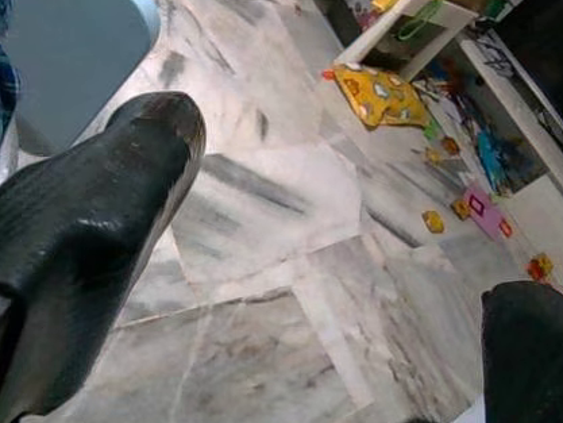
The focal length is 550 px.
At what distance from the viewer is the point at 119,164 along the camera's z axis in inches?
2.72

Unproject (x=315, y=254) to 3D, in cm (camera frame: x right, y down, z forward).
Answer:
(7.7, 10.0, 124.5)

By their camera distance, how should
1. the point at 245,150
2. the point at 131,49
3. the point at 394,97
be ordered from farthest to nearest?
the point at 394,97
the point at 245,150
the point at 131,49

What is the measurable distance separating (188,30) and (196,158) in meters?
1.372

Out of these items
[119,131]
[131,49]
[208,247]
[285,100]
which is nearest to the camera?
[119,131]

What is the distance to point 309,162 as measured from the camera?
1.399 m

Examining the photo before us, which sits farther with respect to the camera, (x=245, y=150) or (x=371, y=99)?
(x=371, y=99)

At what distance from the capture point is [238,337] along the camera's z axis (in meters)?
1.020

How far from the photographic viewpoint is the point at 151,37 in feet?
1.384

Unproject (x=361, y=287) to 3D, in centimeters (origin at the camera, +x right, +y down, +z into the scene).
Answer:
(18.7, 17.9, 127.6)

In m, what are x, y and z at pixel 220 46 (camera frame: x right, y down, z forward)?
(-0.157, -0.424, 1.417)

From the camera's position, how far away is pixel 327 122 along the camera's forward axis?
1536 millimetres

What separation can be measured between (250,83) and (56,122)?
99.3 centimetres

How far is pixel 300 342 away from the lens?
3.594 ft

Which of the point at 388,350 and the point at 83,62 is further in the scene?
the point at 388,350

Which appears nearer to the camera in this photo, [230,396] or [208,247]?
[230,396]

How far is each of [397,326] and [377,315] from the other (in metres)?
0.063

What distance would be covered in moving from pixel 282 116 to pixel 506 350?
1.364 meters

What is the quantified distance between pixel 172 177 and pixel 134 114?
0.051 feet

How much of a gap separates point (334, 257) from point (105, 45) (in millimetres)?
926

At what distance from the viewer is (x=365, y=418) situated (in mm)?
1092

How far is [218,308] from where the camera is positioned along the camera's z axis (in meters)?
1.024

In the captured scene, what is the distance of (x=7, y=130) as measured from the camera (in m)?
0.331
